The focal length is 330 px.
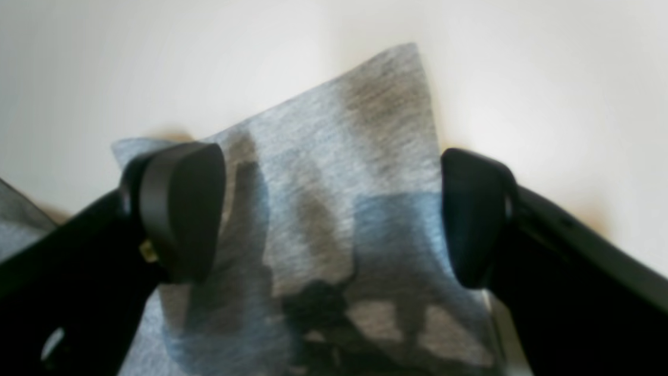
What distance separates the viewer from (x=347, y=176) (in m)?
0.12

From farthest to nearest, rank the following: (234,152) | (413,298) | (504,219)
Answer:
(234,152) → (413,298) → (504,219)

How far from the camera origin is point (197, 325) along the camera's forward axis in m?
0.14

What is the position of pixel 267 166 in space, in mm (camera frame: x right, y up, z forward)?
(-25, 8, 122)

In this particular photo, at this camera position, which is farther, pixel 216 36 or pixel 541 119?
pixel 216 36

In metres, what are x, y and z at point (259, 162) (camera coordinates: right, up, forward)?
(-0.029, 0.010, 0.125)

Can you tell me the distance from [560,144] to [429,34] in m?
0.06

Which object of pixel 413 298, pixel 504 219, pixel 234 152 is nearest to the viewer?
pixel 504 219

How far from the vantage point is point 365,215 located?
4.06 inches

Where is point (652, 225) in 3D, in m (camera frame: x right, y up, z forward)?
(0.095, -0.011, 0.097)

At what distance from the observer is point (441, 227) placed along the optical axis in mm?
96

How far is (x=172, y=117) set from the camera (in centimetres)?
15.3

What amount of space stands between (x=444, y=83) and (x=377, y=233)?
59 millimetres

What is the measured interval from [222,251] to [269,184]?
0.03 m

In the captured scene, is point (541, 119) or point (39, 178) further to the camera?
point (39, 178)

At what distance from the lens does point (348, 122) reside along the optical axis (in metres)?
0.13

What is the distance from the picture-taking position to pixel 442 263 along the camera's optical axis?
0.10 meters

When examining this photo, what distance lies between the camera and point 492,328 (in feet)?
0.37

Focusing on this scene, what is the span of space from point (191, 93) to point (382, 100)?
0.09m

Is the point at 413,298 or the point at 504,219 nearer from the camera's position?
the point at 504,219

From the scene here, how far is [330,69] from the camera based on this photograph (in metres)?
0.13

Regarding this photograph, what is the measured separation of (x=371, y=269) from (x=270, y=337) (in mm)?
49

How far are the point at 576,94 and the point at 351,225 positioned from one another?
82 mm
